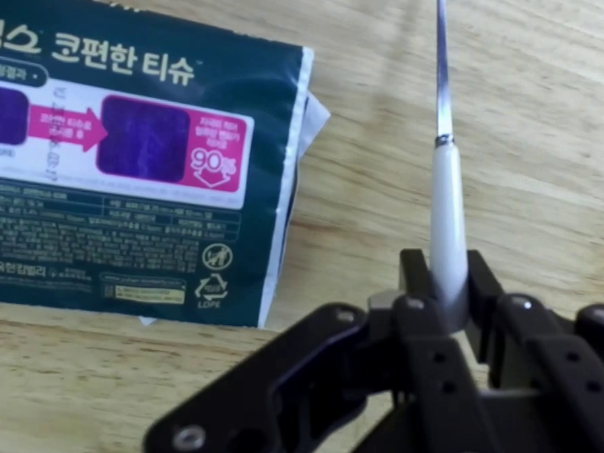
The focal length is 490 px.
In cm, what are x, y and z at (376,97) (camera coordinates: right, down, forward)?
(3.2, -5.5, 20.9)

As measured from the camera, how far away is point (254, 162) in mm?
182

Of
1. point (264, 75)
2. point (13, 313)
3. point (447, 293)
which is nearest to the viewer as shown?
point (447, 293)

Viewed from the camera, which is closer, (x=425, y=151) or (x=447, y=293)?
(x=447, y=293)

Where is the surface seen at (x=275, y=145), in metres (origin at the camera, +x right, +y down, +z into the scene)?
(-0.009, -0.030, 0.183)

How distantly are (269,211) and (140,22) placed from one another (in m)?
0.08

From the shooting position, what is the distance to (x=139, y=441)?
9.32 inches

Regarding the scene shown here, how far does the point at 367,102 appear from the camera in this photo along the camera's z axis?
210 mm

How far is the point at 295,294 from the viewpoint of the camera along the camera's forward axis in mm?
227

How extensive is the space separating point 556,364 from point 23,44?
6.89 inches

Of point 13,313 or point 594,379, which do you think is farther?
point 13,313

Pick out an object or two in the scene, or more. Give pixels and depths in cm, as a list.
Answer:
- flat dark green tissue pack (123, 149): 17.3 cm
- spoon (446, 204): 16.2 cm

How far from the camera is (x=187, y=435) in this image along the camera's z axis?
8.6cm

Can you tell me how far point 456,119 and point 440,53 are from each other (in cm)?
3.3

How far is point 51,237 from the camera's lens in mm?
180

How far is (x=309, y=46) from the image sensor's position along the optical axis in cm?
20.2

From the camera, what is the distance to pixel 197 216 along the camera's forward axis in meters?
0.18

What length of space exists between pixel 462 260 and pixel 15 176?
5.81 inches
